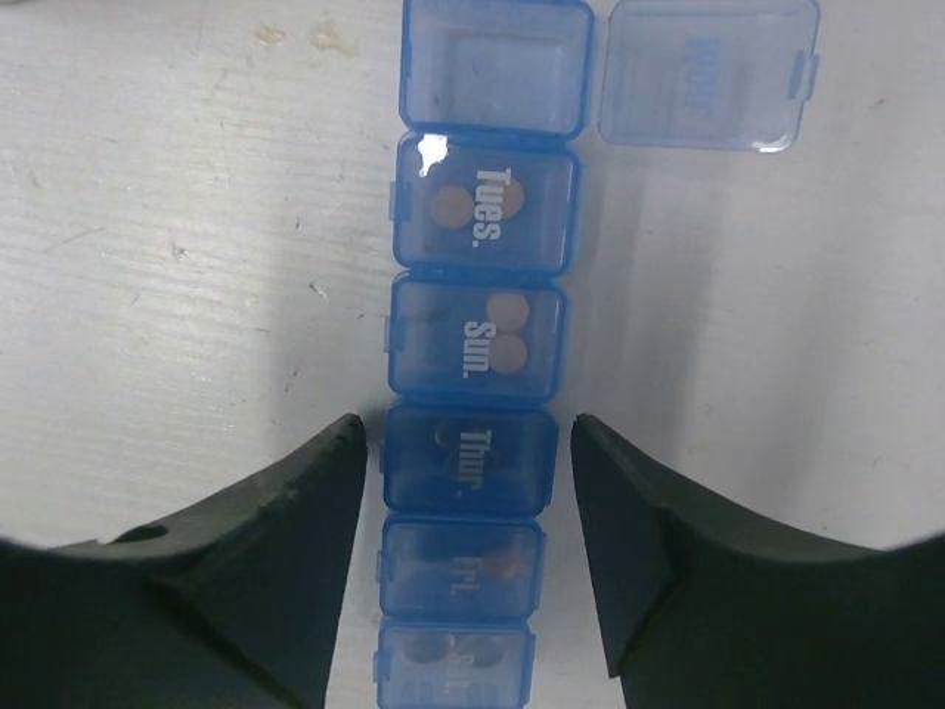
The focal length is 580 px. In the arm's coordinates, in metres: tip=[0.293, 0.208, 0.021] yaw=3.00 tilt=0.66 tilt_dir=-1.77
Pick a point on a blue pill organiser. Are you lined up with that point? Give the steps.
Blue pill organiser: pixel (470, 569)
Spot straight below the gripper: (469, 426)
Error right in the picture ≈ -0.001 m
Error up in the picture ≈ -0.030 m
Picture right, in the arm's axes = (cos(yaw), sin(yaw)) = (cos(3.00), sin(3.00)) = (-0.990, 0.141)
Picture up, in the arm's axes = (-sin(yaw), cos(yaw)) = (-0.141, -0.990)
Move = error right × picture right + error up × picture up = -0.001 × (-0.990, 0.141) + (-0.030) × (-0.141, -0.990) = (0.005, 0.030) m
Target = tip + move = (0.293, 0.208) + (0.005, 0.030) = (0.298, 0.238) m
Length of the move = √(0.005² + 0.030²) = 0.030 m
Lined up (within 0.02 m)? 0.030 ≥ 0.02, so no
